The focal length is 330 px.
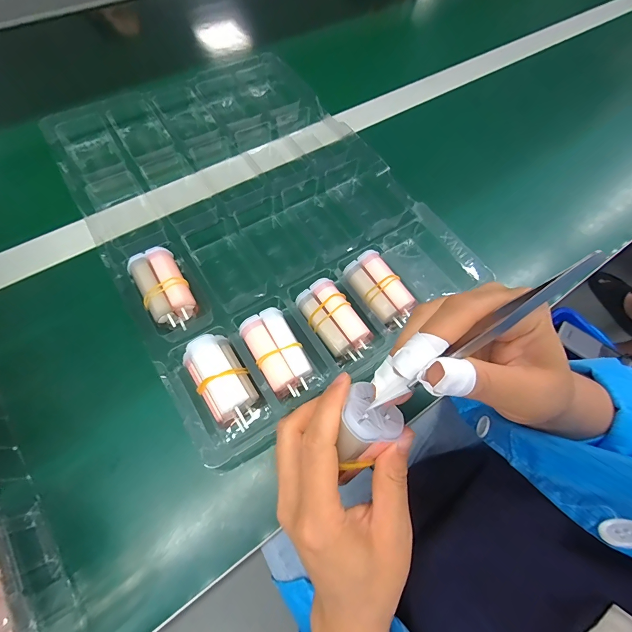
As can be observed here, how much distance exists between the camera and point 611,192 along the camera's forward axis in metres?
0.990

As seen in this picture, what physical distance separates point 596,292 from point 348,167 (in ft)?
4.130

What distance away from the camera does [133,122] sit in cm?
38.6

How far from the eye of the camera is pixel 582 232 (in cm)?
112.5

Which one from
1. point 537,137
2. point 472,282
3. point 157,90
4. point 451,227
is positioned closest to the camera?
point 472,282

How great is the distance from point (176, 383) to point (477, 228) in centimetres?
126.6

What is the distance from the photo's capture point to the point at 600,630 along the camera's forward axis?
0.499ft

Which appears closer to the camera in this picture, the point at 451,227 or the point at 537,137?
the point at 537,137

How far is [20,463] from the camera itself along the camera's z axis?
23.4 cm

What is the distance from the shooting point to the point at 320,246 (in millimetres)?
331

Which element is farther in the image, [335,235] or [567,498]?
[335,235]

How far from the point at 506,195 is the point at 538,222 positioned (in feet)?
0.531

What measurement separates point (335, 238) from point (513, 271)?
124.6cm

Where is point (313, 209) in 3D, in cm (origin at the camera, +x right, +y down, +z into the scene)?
(-0.2, -11.2, 35.2)

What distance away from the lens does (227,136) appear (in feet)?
1.219

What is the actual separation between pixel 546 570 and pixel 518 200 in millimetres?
1208

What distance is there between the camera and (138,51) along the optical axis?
1319mm

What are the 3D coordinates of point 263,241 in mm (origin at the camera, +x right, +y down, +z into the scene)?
(-52, -74, 332)

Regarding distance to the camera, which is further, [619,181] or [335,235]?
[619,181]

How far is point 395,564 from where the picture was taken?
7.00 inches

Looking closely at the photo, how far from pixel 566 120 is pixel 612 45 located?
0.209 m

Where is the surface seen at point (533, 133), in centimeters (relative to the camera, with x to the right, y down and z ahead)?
(59.3, -49.8, 91.0)

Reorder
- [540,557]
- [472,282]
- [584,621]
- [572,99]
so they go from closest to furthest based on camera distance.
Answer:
[584,621] → [540,557] → [472,282] → [572,99]
